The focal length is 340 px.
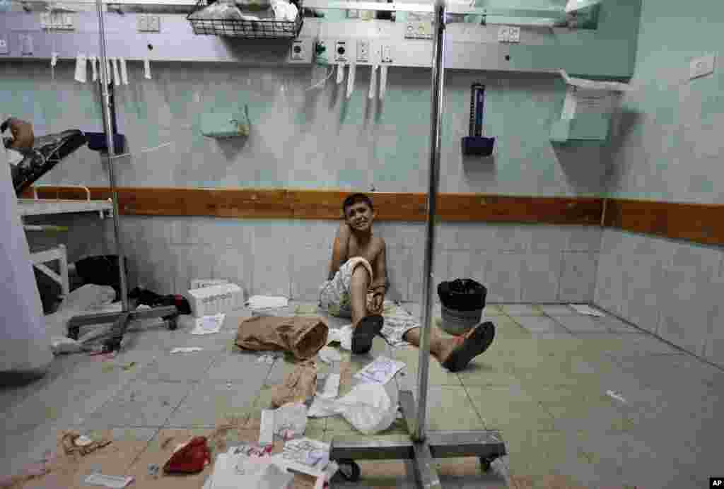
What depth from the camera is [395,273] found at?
2604 mm

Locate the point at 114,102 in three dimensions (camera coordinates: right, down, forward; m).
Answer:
(-1.76, -1.01, 2.39)

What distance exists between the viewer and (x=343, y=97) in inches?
95.0

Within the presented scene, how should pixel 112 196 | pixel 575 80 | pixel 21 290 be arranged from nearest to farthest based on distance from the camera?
pixel 21 290, pixel 112 196, pixel 575 80

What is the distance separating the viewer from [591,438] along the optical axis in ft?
4.03

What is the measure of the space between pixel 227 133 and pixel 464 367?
209cm

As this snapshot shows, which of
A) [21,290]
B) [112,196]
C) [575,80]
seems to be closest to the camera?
[21,290]

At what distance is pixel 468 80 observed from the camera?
2430 millimetres

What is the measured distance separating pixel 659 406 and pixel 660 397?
0.28ft

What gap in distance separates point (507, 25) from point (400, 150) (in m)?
1.10

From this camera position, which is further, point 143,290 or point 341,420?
point 143,290

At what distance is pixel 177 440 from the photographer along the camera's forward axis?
1165 millimetres

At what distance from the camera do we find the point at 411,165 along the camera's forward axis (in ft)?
8.20

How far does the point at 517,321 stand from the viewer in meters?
2.32

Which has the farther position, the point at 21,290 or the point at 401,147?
the point at 401,147

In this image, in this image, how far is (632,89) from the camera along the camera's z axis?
2.33 metres

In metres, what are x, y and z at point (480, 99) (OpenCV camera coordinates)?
(0.82, -1.00, 2.31)

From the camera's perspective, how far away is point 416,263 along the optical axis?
2.59 meters

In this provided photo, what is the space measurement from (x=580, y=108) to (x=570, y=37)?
0.53 metres

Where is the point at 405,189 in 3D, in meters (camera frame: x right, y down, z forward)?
(0.33, -0.42, 2.53)

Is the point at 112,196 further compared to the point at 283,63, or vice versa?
the point at 283,63

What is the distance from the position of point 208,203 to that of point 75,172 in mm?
1011

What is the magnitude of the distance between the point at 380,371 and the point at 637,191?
2.15 meters
